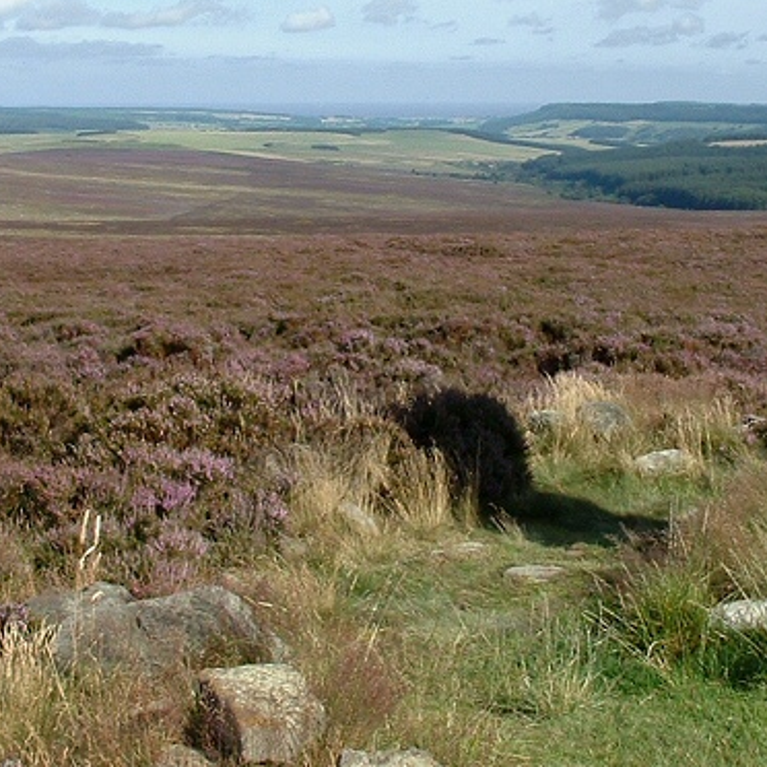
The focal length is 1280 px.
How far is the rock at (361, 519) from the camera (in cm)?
737.9
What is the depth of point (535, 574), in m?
6.660
